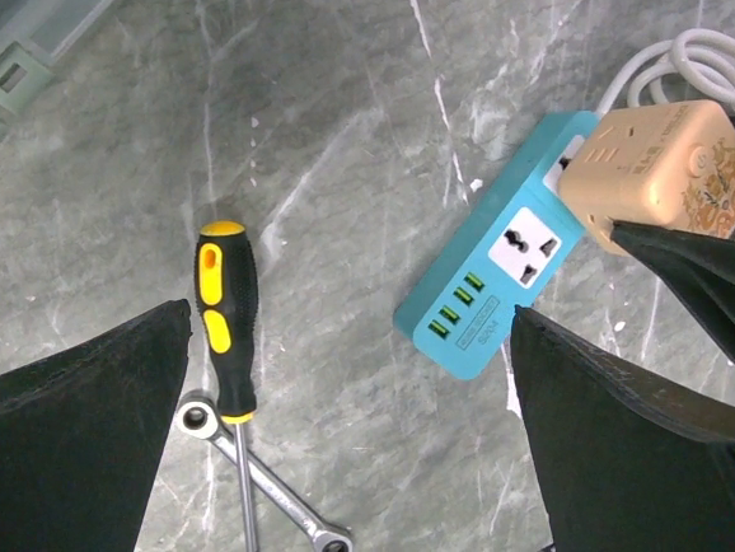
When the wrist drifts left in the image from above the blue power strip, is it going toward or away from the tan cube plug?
Away from.
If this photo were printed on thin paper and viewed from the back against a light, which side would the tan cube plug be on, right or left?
Left.
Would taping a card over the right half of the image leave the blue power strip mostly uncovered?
No.
